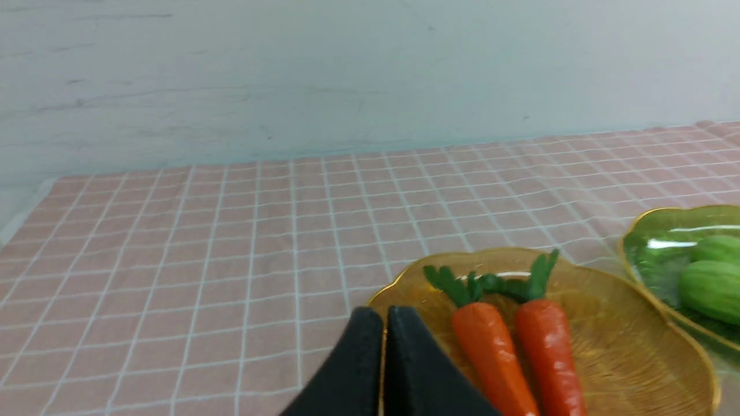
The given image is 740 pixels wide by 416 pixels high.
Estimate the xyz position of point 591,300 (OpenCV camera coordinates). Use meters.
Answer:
(0.197, 0.077, 0.471)

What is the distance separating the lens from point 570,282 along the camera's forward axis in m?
0.486

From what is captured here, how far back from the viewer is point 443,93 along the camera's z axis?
792 mm

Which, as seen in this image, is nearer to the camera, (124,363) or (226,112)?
(124,363)

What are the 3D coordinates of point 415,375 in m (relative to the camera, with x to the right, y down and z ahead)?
(0.007, 0.026, 0.085)

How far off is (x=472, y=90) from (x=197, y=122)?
1.345 ft

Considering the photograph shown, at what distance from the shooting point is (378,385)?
92mm

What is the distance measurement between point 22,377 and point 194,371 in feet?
0.489

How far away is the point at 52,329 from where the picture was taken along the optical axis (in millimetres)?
503

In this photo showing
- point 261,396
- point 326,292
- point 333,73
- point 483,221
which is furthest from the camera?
point 333,73

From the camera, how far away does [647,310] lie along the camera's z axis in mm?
452

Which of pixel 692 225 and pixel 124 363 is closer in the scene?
pixel 124 363

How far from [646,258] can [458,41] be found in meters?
0.386

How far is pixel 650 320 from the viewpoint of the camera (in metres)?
0.444

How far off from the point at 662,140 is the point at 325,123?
54.4cm

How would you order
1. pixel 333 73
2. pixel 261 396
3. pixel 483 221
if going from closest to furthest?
pixel 261 396
pixel 483 221
pixel 333 73

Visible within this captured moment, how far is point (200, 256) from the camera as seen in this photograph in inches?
23.58

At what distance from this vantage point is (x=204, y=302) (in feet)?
1.742

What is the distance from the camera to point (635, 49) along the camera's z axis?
80.2cm

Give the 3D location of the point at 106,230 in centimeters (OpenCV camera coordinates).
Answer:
(-32.8, 2.0, 64.8)

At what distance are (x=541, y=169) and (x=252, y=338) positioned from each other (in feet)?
1.622

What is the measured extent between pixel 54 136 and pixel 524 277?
2.137ft

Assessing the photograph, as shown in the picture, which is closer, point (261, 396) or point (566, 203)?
point (261, 396)
